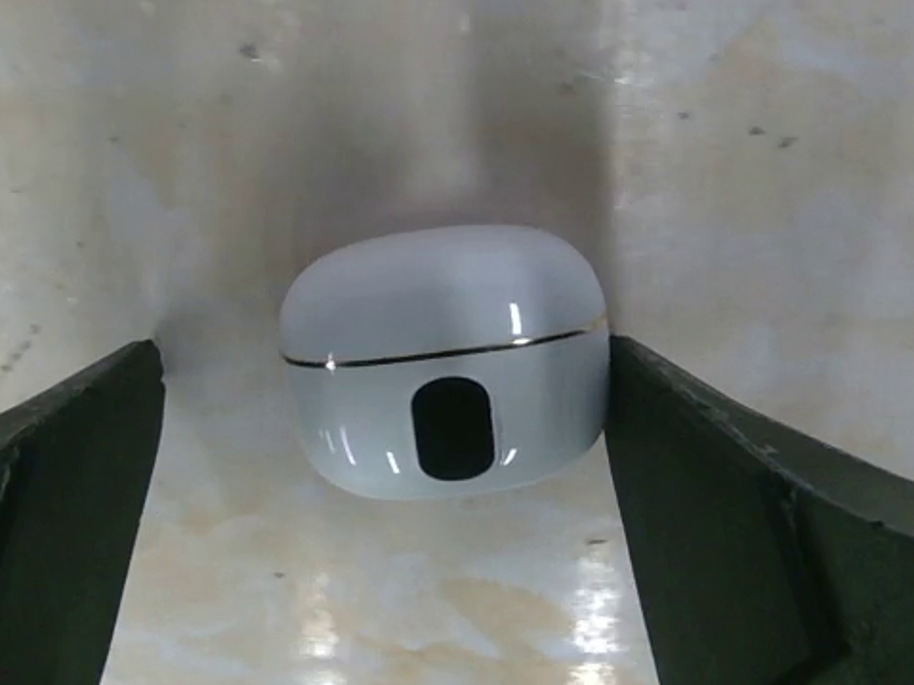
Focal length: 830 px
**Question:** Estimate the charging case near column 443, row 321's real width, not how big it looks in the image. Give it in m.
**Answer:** Maybe 0.052 m.

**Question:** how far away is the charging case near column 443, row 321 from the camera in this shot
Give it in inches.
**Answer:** That's 5.0 in.

